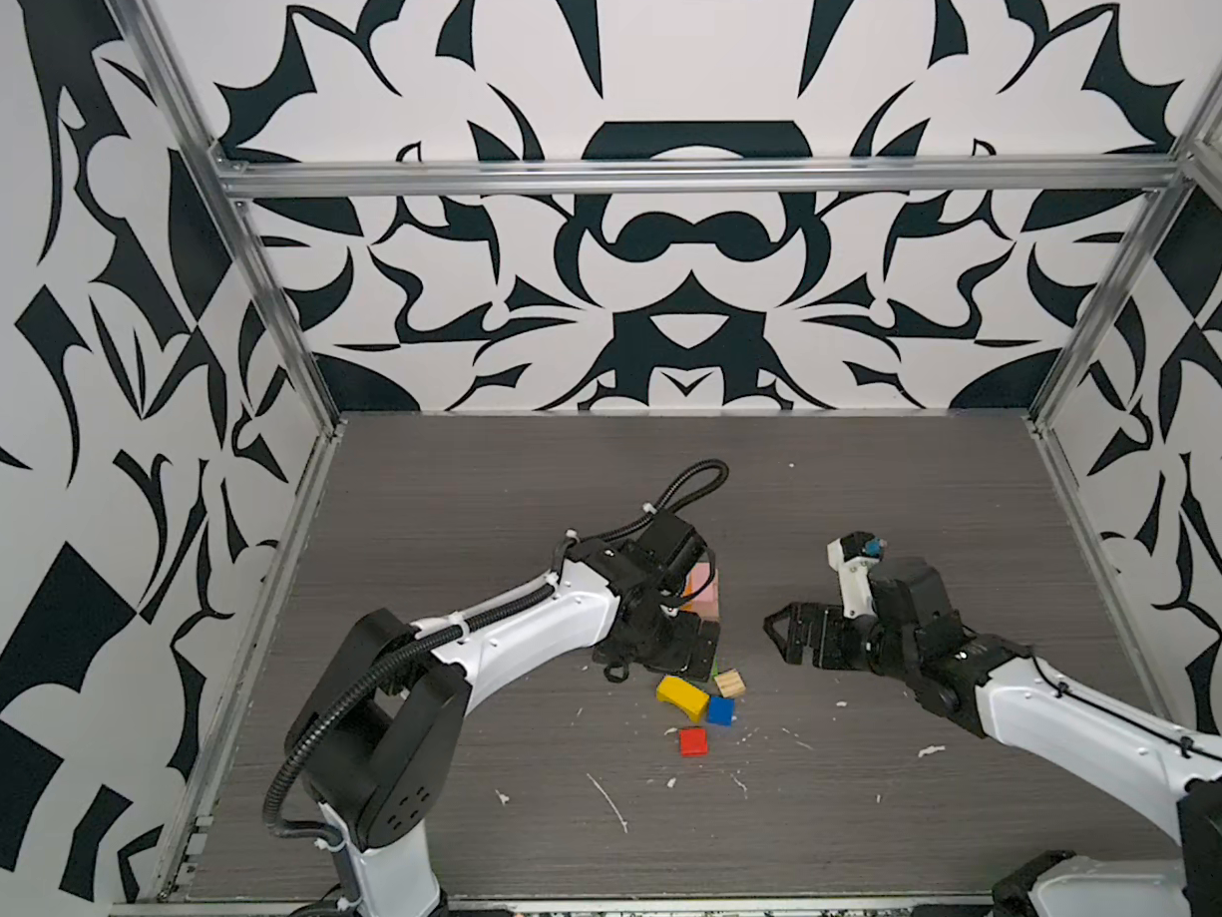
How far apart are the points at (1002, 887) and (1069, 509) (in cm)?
67.4
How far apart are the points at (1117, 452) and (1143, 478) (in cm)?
7.6
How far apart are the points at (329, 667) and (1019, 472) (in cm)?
107.3
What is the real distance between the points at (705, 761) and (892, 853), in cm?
22.1
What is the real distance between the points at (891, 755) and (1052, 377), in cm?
69.7
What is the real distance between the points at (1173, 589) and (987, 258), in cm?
50.2
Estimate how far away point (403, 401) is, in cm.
126.0
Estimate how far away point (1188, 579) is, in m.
0.948
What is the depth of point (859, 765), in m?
0.875
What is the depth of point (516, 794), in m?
0.855
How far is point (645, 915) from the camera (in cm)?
78.7
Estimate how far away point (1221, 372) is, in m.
0.897
